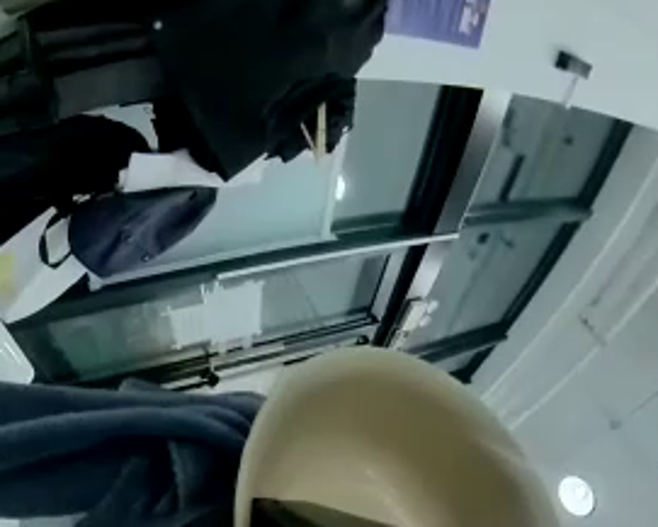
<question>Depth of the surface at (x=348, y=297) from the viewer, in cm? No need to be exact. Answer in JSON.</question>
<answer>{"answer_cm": 247}</answer>
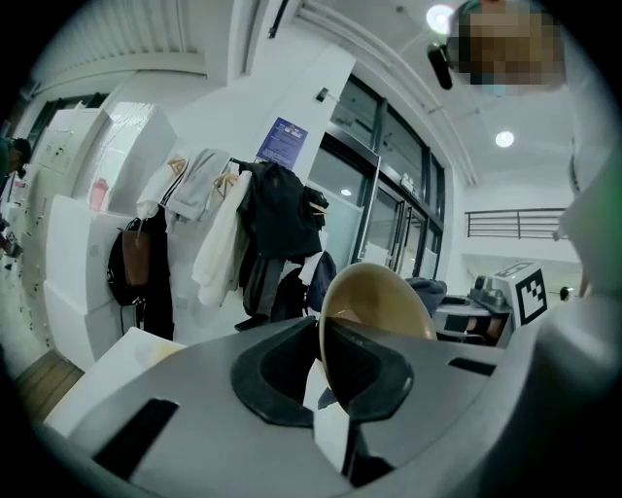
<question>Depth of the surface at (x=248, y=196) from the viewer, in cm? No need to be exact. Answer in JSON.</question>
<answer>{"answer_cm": 67}</answer>
